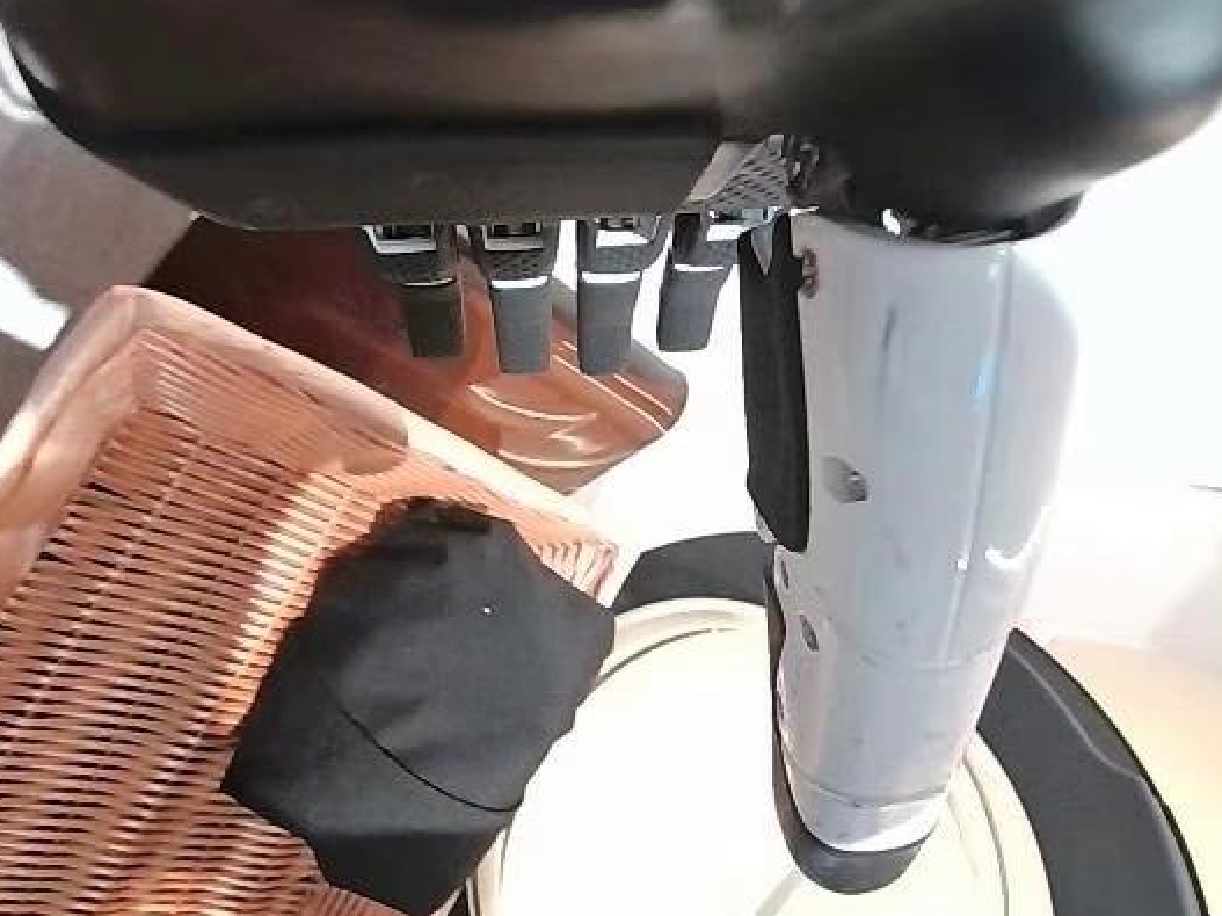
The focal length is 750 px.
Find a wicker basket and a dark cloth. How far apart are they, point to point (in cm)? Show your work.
Wicker basket: at (17, 819), depth ≈ 25.7 cm
Dark cloth: at (425, 685), depth ≈ 26.1 cm
Difference in the image plane ≈ 14.6 cm
Depth difference = 26.1 - 25.7 = 0.4 cm
Straight-line distance = √(difference in the image plane² + depth difference²) = √(14.6² + 0.4²) = 14.6 cm
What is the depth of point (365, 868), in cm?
26.0
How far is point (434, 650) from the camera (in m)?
0.263
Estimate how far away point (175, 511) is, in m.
0.260
